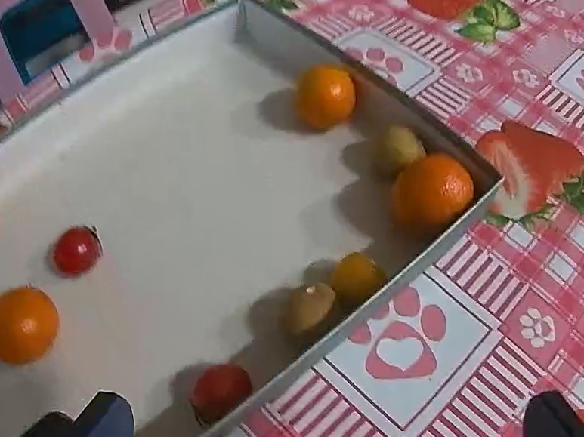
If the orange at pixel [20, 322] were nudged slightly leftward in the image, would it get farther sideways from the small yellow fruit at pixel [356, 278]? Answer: yes
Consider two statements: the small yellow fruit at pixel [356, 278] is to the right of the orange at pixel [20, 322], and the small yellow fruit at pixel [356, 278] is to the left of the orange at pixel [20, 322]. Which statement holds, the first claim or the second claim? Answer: the first claim
